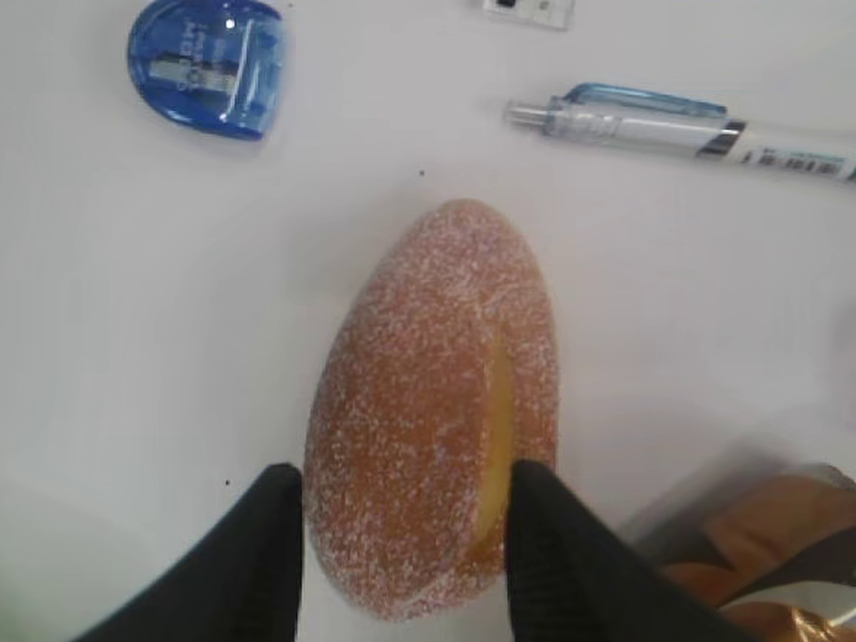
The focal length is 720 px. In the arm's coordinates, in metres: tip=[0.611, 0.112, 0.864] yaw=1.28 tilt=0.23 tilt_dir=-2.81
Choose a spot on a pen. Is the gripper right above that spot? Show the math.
Pen: at (608, 115)
Going straight down, the gripper lands at: (425, 436)
Gap right in the picture ≈ 0.042 m
Gap up in the picture ≈ 0.074 m
Picture right, in the arm's axes = (cos(yaw), sin(yaw)) = (cos(1.28), sin(1.28)) = (0.287, 0.958)
Picture up, in the arm's axes = (-sin(yaw), cos(yaw)) = (-0.958, 0.287)
Move = gap right · picture right + gap up · picture up = 0.042 · (0.287, 0.958) + 0.074 · (-0.958, 0.287) = (-0.059, 0.061) m
Goal = tip + move = (0.611, 0.112) + (-0.059, 0.061) = (0.552, 0.173) m
Distance to move = √((-0.059)² + 0.061²) = 0.085 m
Lined up (within 0.02 m)? 0.085 ≥ 0.02, so no
